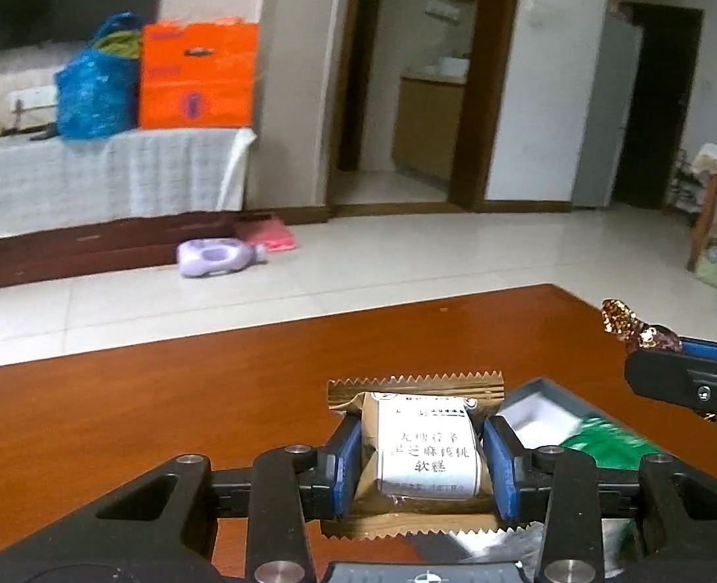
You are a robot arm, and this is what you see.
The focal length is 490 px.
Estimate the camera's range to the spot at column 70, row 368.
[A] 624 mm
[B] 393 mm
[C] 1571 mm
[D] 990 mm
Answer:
B
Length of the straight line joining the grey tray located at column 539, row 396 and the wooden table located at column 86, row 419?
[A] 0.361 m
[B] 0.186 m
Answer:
A
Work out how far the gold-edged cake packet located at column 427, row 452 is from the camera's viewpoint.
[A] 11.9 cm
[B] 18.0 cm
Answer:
A
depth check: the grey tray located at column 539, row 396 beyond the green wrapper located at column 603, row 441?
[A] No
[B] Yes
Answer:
B
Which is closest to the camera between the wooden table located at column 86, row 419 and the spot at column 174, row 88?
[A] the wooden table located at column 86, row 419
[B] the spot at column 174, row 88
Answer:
A
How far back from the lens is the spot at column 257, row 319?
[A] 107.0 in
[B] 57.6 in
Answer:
B
